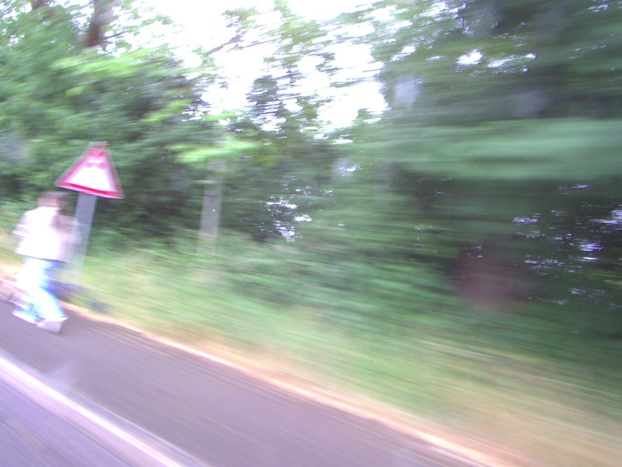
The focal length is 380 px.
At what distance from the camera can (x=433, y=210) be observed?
5.28m

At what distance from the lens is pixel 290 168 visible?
440 inches

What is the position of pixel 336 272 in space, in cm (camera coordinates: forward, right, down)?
(584, 38, 58)

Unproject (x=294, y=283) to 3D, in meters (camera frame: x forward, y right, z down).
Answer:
(6.02, -0.27, 0.76)

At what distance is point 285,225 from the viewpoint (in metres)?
10.7

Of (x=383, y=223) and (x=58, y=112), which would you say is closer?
(x=383, y=223)

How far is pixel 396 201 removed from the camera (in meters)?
5.26

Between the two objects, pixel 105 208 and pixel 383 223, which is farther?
pixel 105 208

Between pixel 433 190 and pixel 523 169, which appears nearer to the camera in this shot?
pixel 523 169

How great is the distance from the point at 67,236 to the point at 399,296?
4150mm

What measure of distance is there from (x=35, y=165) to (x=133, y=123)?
116 inches

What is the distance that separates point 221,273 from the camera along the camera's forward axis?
677cm

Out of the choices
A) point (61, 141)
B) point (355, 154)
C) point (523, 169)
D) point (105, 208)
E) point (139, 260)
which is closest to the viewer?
point (523, 169)

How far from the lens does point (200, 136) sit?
8.70 meters

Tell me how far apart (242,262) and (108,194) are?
97.4 inches

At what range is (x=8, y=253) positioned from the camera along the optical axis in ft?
23.3

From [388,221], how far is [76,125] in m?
6.51

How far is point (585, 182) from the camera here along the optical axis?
2671 mm

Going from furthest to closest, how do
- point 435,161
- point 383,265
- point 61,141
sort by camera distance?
point 61,141 → point 383,265 → point 435,161

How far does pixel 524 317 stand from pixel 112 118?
796 centimetres

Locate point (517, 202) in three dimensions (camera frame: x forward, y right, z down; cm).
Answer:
(328, 173, -25)

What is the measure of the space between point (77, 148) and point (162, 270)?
321cm

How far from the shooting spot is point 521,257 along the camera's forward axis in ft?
14.9
